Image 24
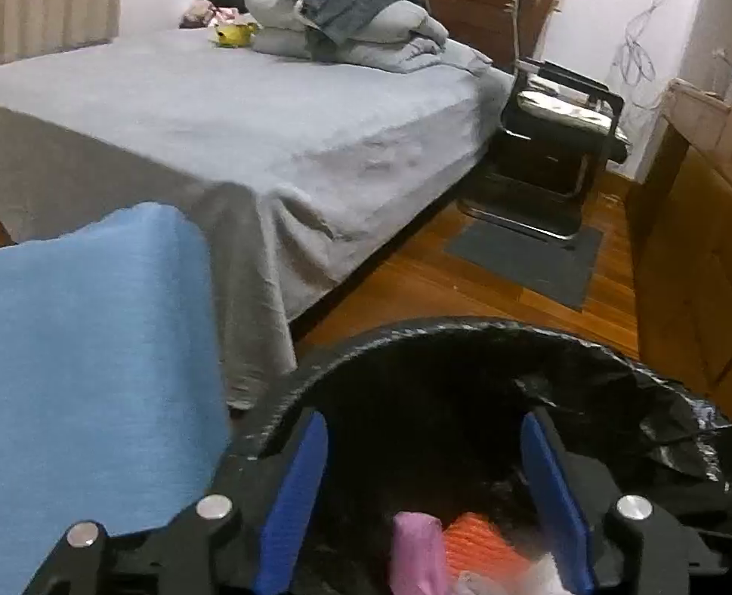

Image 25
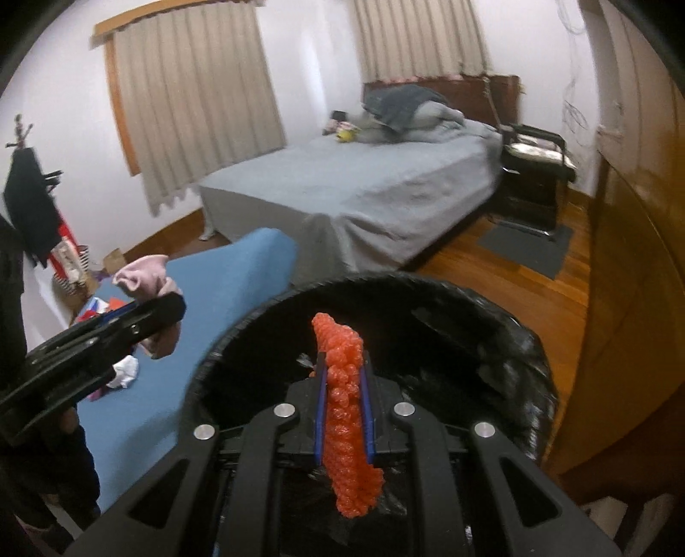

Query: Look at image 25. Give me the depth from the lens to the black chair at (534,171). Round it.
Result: 103 cm
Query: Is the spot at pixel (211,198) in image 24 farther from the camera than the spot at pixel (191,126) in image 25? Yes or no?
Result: no
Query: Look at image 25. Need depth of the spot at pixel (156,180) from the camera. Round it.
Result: 179 cm
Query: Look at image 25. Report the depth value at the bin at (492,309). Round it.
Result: 24 cm
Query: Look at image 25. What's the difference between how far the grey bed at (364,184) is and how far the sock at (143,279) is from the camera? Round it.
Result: 71 cm
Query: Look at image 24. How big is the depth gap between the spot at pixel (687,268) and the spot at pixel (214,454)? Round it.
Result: 75 cm
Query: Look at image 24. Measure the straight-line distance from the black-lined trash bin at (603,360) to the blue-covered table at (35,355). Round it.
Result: 40 cm
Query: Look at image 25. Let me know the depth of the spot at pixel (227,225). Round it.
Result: 159 cm
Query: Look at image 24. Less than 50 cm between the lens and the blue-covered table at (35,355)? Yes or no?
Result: yes
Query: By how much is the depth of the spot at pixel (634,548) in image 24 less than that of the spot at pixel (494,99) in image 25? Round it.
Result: 142 cm
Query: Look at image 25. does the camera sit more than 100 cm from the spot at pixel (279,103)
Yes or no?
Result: yes
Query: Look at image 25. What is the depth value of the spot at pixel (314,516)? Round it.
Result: 16 cm
